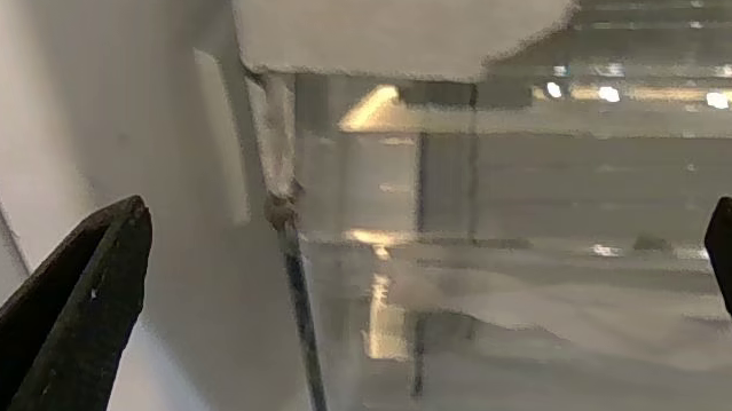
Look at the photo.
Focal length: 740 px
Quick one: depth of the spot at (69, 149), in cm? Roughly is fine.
16
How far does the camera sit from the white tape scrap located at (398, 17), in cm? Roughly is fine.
15
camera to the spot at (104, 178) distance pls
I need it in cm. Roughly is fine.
17
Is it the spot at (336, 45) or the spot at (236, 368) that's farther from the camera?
spot at (236, 368)
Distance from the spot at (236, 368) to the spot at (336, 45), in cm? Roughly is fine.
11
